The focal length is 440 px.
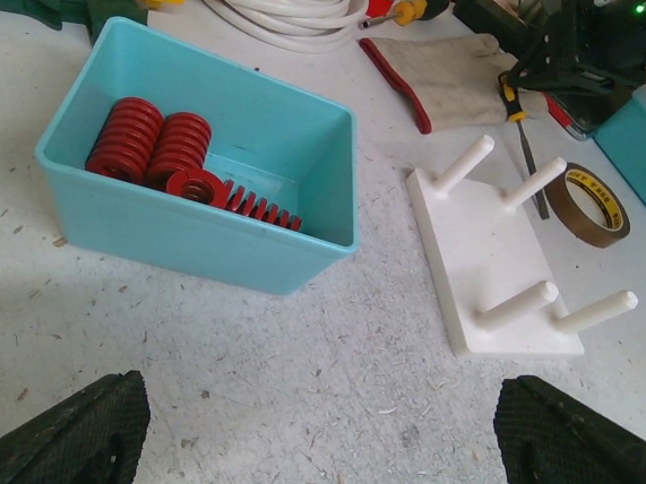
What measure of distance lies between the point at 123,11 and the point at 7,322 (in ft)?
0.737

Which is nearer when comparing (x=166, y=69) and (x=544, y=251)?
(x=166, y=69)

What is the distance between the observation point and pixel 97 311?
0.712 ft

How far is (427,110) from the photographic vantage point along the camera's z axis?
16.61 inches

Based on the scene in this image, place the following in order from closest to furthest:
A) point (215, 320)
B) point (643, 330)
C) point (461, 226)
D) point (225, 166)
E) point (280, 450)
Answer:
point (280, 450) → point (215, 320) → point (225, 166) → point (461, 226) → point (643, 330)

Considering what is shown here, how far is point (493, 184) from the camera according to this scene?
43.7 centimetres

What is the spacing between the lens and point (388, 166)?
37.8 cm

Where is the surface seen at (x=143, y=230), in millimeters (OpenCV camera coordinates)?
(-84, -6, 206)

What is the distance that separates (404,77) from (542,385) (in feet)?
1.323

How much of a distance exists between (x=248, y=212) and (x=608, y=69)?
0.354 metres

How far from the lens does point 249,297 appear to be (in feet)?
0.845

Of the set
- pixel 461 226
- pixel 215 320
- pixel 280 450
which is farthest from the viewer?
pixel 461 226

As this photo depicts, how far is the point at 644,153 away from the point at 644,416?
1.132ft

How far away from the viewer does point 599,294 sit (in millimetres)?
414

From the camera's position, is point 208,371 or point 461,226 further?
point 461,226

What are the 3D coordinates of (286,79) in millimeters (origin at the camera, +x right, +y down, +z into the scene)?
(-31, -139, 379)

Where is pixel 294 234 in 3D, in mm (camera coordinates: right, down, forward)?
(-13, -3, 202)

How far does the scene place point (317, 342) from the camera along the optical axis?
0.857 feet

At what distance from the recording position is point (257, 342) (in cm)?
24.5

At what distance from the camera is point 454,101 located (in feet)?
1.470

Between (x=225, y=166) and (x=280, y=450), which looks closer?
(x=280, y=450)

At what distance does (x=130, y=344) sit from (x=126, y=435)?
14.3cm

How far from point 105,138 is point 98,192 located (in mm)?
69
